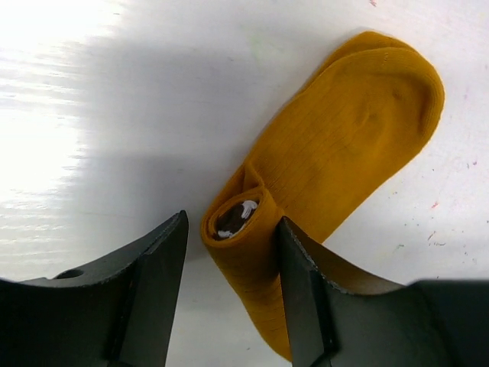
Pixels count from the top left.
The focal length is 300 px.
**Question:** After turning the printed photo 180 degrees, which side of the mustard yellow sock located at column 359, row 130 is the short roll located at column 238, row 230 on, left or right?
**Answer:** Right.

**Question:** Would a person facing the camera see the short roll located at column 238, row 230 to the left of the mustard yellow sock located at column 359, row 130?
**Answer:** No.

